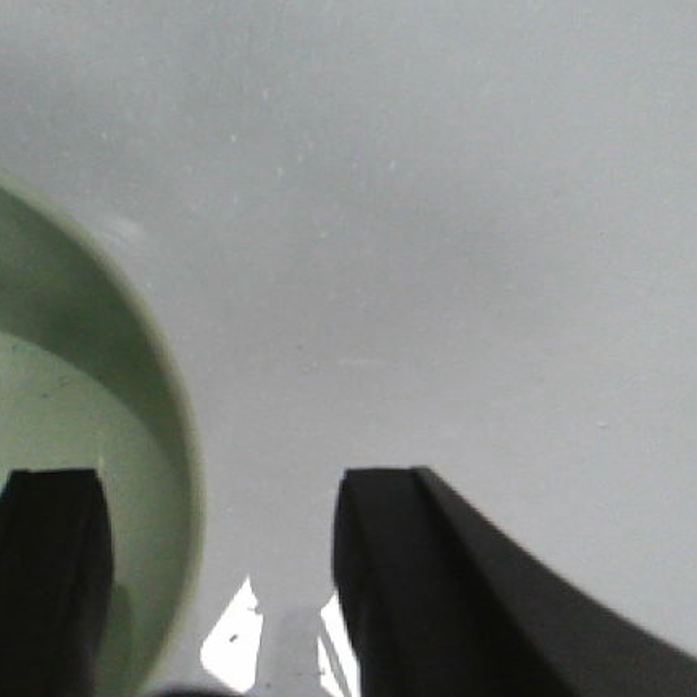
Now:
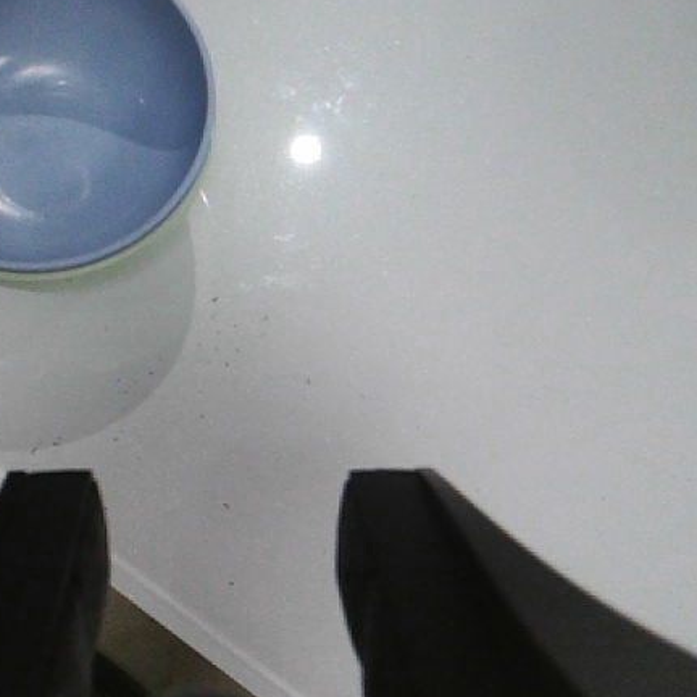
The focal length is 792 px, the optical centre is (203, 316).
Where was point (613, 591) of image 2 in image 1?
out of view
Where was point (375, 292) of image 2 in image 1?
hidden
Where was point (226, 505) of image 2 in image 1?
out of view
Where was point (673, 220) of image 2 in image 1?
out of view
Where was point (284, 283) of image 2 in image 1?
hidden
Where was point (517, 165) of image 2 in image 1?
out of view
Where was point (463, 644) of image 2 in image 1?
on the gripper
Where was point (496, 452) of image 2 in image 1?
out of view
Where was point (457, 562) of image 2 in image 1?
on the gripper
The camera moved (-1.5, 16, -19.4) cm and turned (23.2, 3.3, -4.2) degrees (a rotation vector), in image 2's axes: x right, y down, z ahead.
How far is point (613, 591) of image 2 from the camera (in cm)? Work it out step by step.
In image 1: out of view, so can't triangulate
Estimated depth ≈ 30.6 cm
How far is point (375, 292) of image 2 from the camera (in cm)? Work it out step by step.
In image 1: hidden, so can't triangulate
Estimated depth ≈ 34.8 cm
